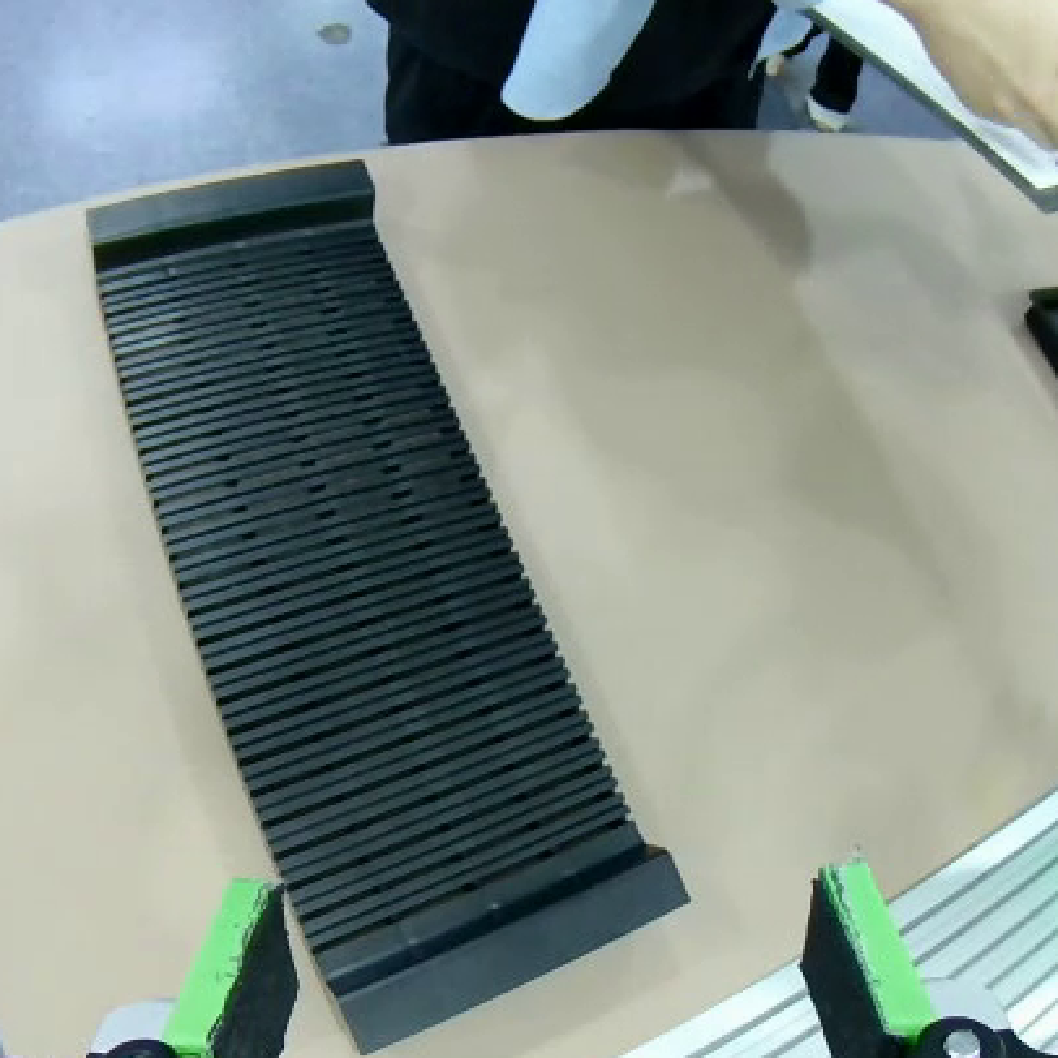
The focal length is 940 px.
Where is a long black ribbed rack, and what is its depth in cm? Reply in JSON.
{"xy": [459, 850], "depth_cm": 45.0}
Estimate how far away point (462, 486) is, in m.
0.514
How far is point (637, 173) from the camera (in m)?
0.680
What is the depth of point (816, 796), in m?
0.553
